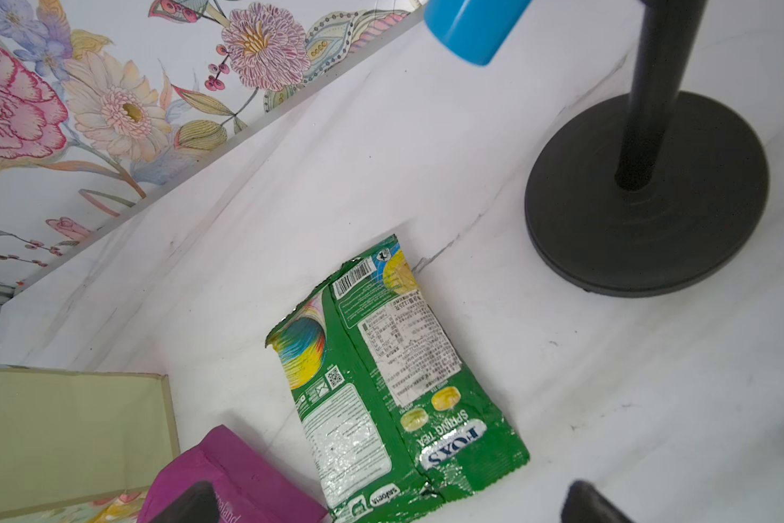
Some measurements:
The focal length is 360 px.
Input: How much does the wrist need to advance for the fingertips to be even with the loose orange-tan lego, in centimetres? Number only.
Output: loose orange-tan lego not visible
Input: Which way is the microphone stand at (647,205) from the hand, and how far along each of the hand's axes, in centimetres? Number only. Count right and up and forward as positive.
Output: 14.1, 4.3, 12.8
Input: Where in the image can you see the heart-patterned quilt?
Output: can't see any heart-patterned quilt
